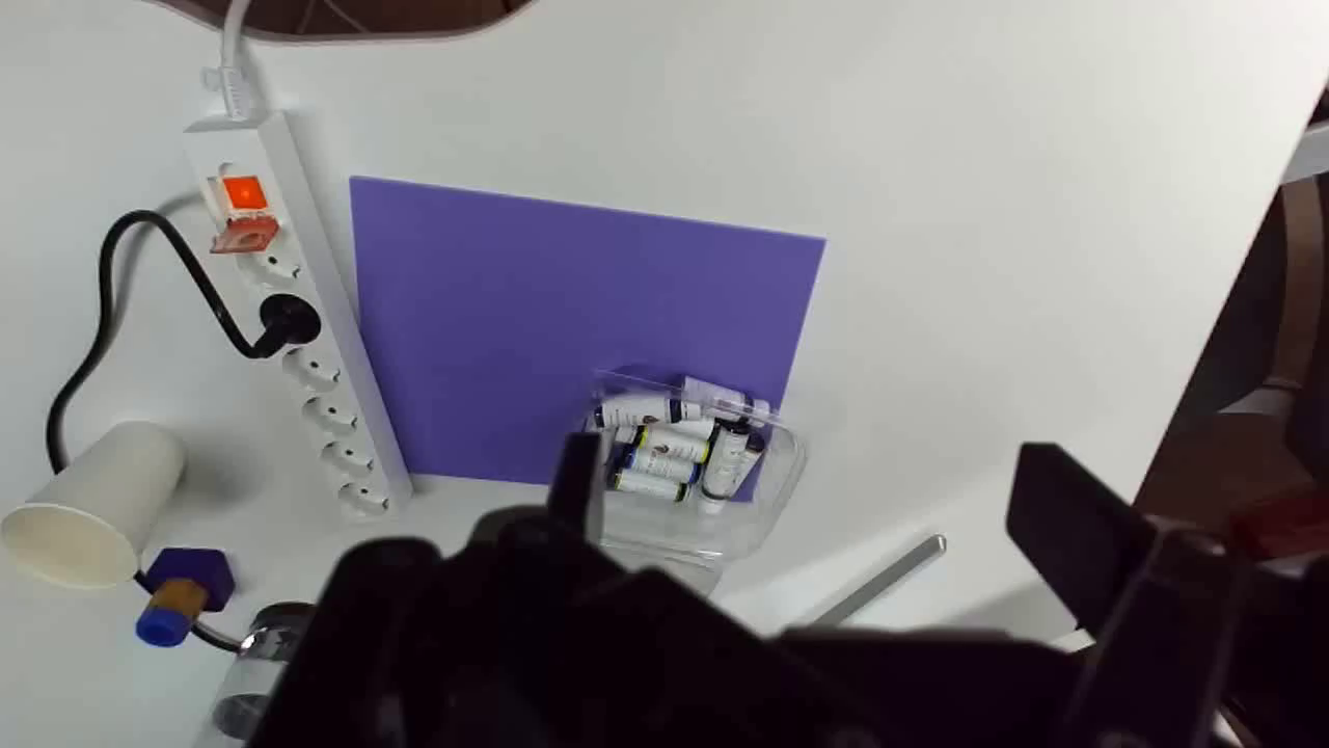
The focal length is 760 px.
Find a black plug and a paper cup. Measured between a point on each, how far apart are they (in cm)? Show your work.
Black plug: at (290, 319), depth ≈ 51.0 cm
Paper cup: at (98, 505), depth ≈ 54.0 cm
Difference in the image plane ≈ 19.9 cm
Depth difference = 54.0 − 51.0 = 3.0 cm
Distance = √(difference in the image plane² + depth difference²) = √(19.9² + 3.0²) = 20.1 cm
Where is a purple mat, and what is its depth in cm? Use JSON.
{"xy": [561, 301], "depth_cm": 56.9}
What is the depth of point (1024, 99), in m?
0.500
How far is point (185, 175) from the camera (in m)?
0.502
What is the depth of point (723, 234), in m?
0.544
